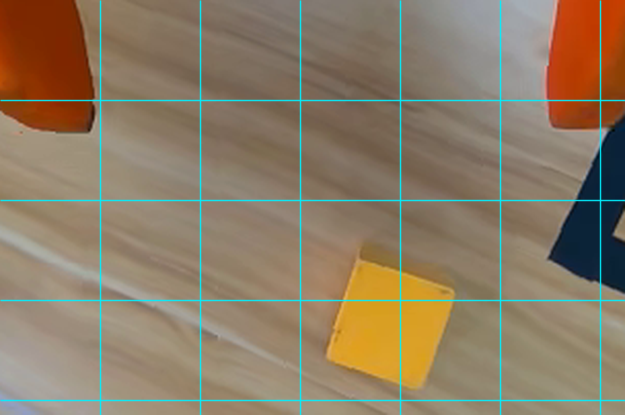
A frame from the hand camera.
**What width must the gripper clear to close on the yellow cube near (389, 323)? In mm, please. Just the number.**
39

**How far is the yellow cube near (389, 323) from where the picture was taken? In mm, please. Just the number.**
297

